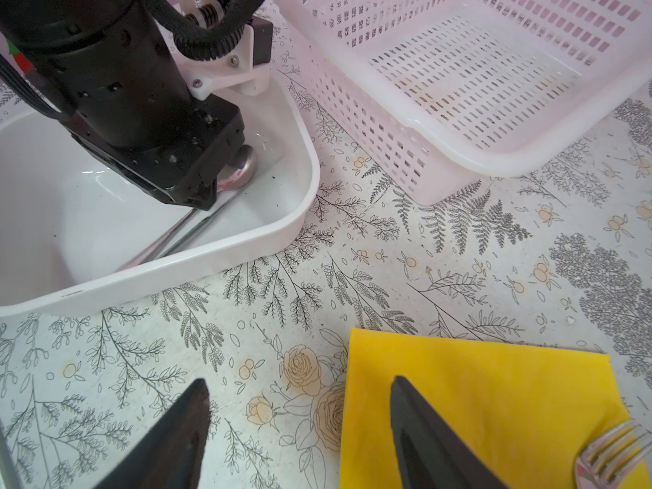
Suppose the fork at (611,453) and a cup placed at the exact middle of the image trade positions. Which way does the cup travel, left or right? right
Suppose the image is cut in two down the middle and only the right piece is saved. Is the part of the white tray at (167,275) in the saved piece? no
